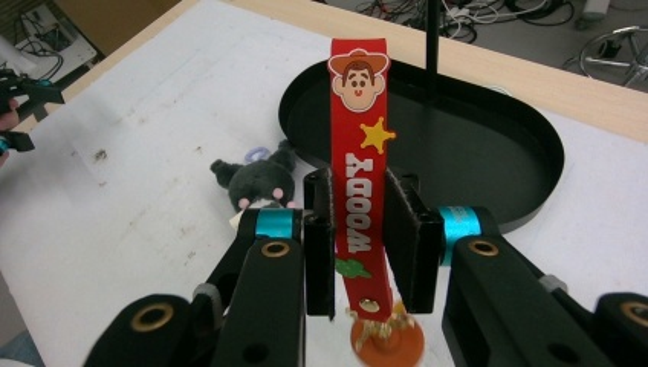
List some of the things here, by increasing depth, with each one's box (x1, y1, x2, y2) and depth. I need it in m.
dark gray plush toy: [211, 141, 295, 211]; 0.311 m
black oval tray: [280, 60, 564, 232]; 0.343 m

